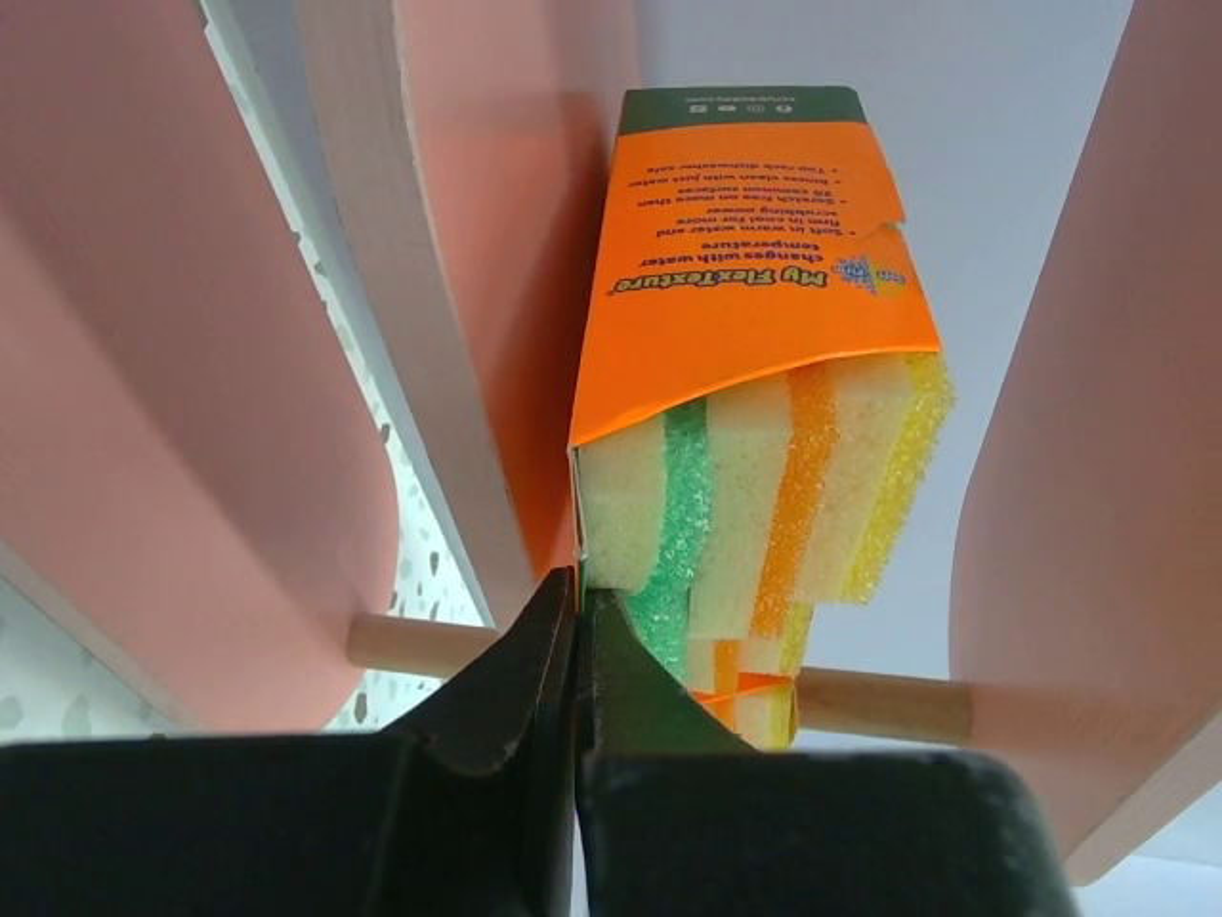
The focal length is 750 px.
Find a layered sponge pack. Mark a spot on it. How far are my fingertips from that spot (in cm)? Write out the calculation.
Where the fingertips would meet: at (581, 587), depth ≈ 14.8 cm
Layered sponge pack: at (766, 396), depth ≈ 11.8 cm
Ahead = object depth - fingertip depth = 11.8 - 14.8 = -3.0 cm
Right of the fingertips ≈ 3.1 cm
Down from the fingertips ≈ -3.5 cm
Distance = sqrt(ahead^2 + right^2 + down^2) = sqrt((-3.0)^2 + 3.1^2 + (-3.5)^2) = 5.6 cm
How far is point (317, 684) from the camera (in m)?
0.377
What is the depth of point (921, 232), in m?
0.351
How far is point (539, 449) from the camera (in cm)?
16.4
